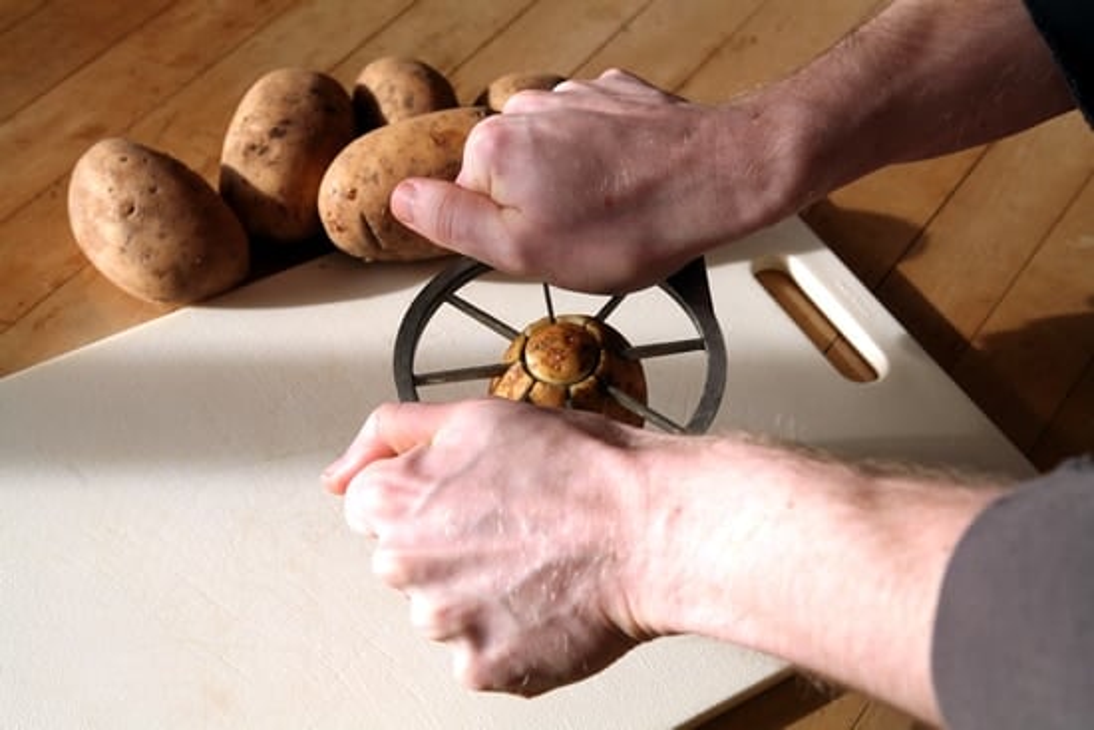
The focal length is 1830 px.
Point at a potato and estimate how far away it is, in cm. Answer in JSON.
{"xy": [154, 223], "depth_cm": 70.4}
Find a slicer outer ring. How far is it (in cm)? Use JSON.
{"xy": [675, 289], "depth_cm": 63.3}
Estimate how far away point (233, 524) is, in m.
0.670
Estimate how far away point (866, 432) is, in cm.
70.1
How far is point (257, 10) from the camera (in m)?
0.859
